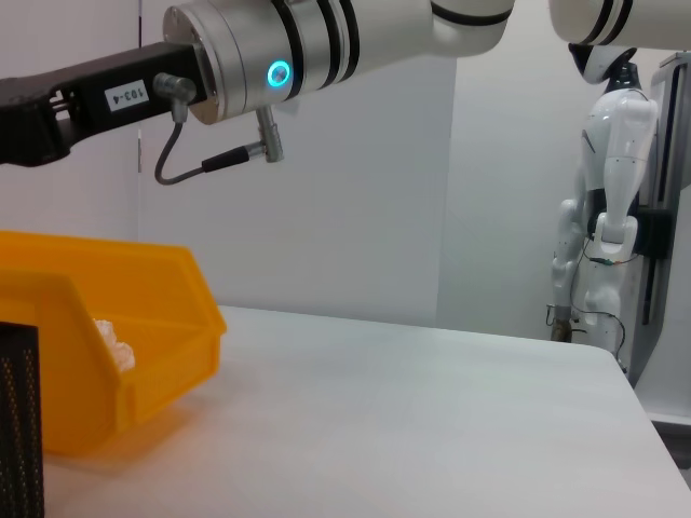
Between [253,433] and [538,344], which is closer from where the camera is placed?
[253,433]

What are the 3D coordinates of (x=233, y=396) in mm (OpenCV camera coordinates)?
(-86, 111, 543)

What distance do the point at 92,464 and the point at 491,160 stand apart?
7.341 feet

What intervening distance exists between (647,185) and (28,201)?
1.741 metres

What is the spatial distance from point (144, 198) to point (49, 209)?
179mm

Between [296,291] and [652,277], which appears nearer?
[296,291]

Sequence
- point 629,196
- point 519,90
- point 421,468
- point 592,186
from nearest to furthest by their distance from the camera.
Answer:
1. point 421,468
2. point 629,196
3. point 592,186
4. point 519,90

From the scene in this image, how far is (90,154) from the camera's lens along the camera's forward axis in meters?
0.774

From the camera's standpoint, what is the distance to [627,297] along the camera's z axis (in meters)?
1.951

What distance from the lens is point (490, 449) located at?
46.5cm

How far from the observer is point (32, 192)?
2.253 feet

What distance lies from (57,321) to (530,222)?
7.423 ft

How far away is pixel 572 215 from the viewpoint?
2240mm

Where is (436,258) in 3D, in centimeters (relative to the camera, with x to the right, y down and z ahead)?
(12.2, -0.4, 81.6)

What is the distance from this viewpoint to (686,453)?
1893 millimetres

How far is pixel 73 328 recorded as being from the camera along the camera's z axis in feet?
1.285

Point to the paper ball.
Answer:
[113,338]

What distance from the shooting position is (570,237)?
2.278 m
